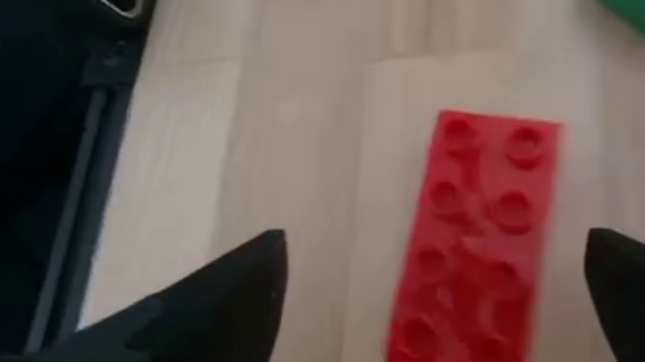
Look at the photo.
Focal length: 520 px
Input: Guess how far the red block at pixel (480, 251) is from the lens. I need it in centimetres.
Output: 11.1 cm
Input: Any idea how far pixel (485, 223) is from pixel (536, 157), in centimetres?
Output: 1.9 cm
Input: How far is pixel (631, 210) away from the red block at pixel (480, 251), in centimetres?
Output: 4.2 cm
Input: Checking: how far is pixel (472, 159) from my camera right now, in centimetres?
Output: 11.8 cm
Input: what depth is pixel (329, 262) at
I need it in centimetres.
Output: 14.4 cm
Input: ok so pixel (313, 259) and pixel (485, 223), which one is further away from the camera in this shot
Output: Pixel (313, 259)
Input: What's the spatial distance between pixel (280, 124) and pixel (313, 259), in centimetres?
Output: 4.5 cm
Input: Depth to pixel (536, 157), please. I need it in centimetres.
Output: 11.1 cm
